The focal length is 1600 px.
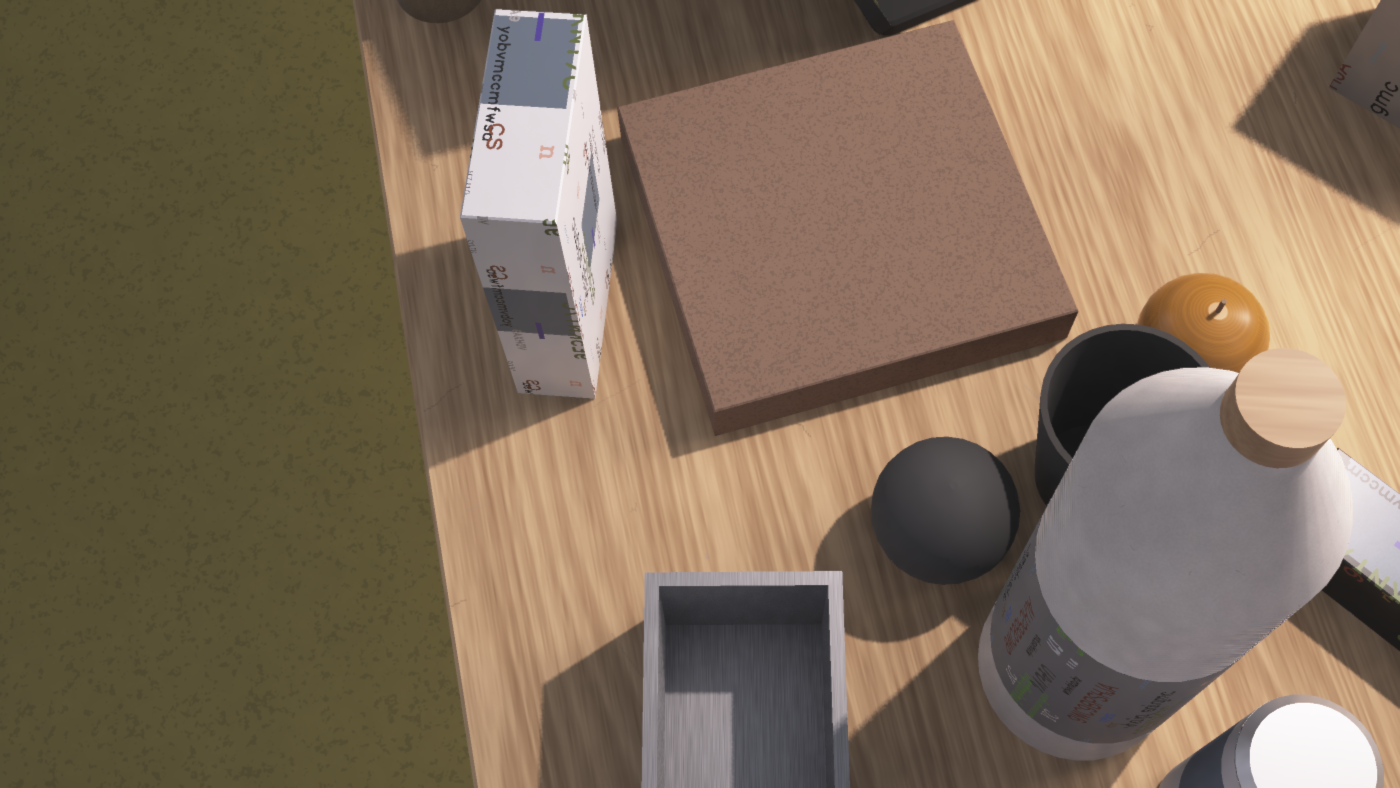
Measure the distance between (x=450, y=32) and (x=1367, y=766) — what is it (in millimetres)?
583

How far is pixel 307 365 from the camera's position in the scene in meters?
1.72

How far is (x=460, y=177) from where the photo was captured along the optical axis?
2.739 ft

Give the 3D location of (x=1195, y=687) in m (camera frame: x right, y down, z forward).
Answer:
(0.182, 0.108, 0.585)

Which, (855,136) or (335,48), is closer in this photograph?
(855,136)

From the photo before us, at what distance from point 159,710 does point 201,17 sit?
83.2 centimetres

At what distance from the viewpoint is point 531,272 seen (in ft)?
2.17

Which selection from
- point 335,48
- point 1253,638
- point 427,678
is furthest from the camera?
point 335,48

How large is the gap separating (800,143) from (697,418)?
14.9 centimetres

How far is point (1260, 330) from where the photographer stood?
28.96 inches

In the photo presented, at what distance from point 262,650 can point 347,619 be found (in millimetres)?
89

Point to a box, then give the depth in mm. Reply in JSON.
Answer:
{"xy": [542, 201], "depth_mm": 625}

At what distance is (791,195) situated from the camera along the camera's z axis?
789 mm

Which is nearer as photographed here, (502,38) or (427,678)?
(502,38)

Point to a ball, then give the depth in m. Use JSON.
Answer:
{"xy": [945, 510], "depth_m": 0.689}

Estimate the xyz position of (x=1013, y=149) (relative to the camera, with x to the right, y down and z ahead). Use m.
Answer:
(0.164, -0.128, 0.833)

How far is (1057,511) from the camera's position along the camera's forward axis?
545 millimetres

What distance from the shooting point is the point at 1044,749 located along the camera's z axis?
70.6 centimetres

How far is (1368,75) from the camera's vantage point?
32.15 inches
